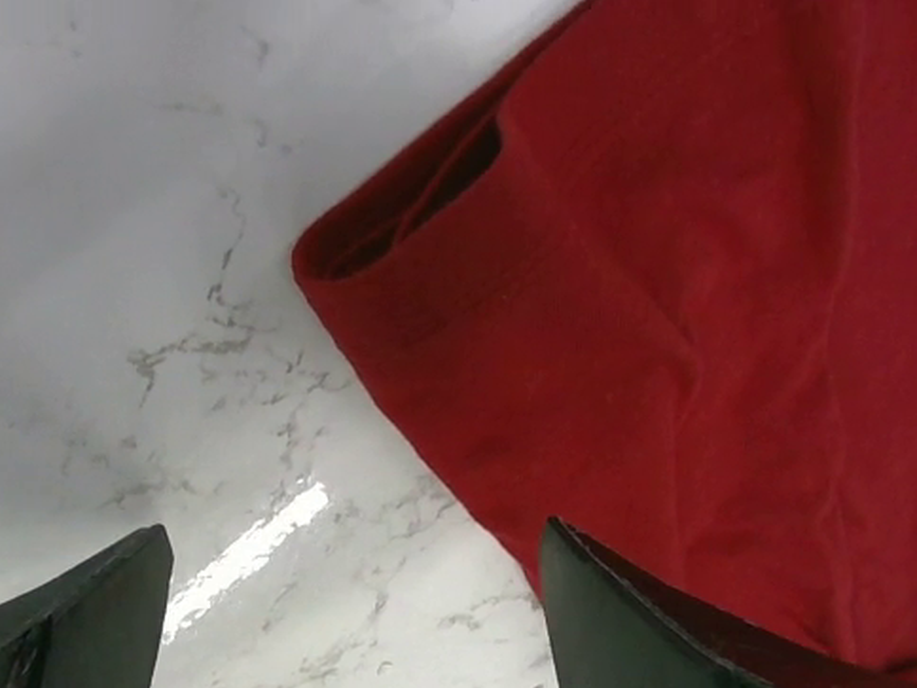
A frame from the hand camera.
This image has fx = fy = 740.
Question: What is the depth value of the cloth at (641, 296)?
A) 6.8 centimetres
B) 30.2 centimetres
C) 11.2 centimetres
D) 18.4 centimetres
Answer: D)

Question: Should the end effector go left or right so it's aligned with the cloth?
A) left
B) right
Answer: B)

